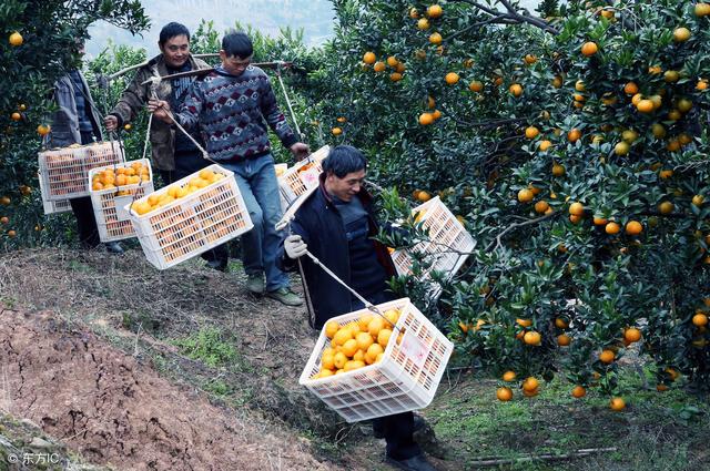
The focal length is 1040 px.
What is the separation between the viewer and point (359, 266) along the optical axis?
18.2ft

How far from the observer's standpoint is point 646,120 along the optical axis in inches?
193

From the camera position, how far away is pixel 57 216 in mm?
10633

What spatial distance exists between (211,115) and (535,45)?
221cm

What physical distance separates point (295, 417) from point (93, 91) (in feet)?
17.9

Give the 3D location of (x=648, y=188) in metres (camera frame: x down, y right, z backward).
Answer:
(-0.22, 1.39, -4.94)

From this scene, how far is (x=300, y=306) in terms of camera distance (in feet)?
24.9

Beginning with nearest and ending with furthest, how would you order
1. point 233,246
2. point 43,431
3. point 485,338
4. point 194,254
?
point 43,431, point 485,338, point 194,254, point 233,246

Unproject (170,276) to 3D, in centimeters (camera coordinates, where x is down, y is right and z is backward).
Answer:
(31, -139, -784)

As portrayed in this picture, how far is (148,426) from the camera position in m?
4.71

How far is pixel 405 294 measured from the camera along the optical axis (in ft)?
18.1

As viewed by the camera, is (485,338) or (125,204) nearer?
(485,338)

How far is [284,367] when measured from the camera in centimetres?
672

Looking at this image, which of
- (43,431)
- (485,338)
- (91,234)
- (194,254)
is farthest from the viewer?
(91,234)

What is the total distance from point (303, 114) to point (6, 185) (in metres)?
3.33

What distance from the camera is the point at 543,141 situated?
5.46 meters

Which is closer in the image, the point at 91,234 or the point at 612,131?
the point at 612,131

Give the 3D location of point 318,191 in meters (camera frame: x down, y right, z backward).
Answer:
(-0.23, -0.19, -5.45)

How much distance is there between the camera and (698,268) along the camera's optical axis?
17.0ft

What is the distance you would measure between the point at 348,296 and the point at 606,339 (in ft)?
4.53

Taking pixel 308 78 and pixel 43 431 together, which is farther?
pixel 308 78

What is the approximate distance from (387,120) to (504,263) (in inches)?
82.6

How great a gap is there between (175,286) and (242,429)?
2490 mm
